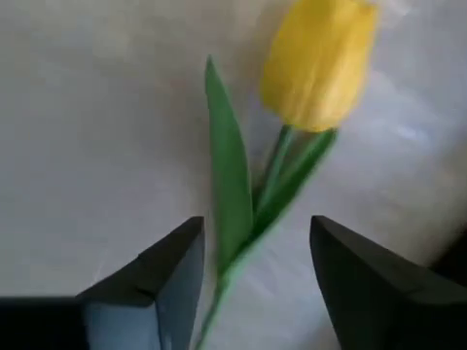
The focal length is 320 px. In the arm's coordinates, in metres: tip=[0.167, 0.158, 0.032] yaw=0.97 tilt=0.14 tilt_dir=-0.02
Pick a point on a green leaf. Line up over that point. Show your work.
Green leaf: at (229, 161)
Where the gripper would land: (246, 171)
Gap right in the picture ~ -0.008 m
Gap up in the picture ~ 0.005 m
Picture right, in the arm's axes = (cos(yaw), sin(yaw)) = (cos(0.97), sin(0.97)) = (0.565, 0.825)
Picture up, in the arm's axes = (-sin(yaw), cos(yaw)) = (-0.825, 0.565)
Move = gap right * picture right + gap up * picture up = -0.008 * (0.565, 0.825) + 0.005 * (-0.825, 0.565) = (-0.009, -0.004) m
Target = tip + move = (0.167, 0.158) + (-0.009, -0.004) = (0.158, 0.154) m
Length of the move = sqrt((-0.009)**2 + (-0.004)**2) = 0.010 m
Lined up before the move (within 0.02 m)? 0.010 < 0.02, so yes
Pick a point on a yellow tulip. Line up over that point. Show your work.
Yellow tulip: at (315, 66)
Where the gripper would land: (246, 171)
Gap right in the picture ~ 0.020 m
Gap up in the picture ~ 0.051 m
Picture right, in the arm's axes = (cos(yaw), sin(yaw)) = (cos(0.97), sin(0.97)) = (0.565, 0.825)
Picture up, in the arm's axes = (-sin(yaw), cos(yaw)) = (-0.825, 0.565)
Move = gap right * picture right + gap up * picture up = 0.020 * (0.565, 0.825) + 0.051 * (-0.825, 0.565) = (-0.031, 0.045) m
Target = tip + move = (0.167, 0.158) + (-0.031, 0.045) = (0.136, 0.203) m
Length of the move = sqrt((-0.031)**2 + 0.045**2) = 0.055 m
Lined up before the move (within 0.02 m)? 0.055 >= 0.02, so no
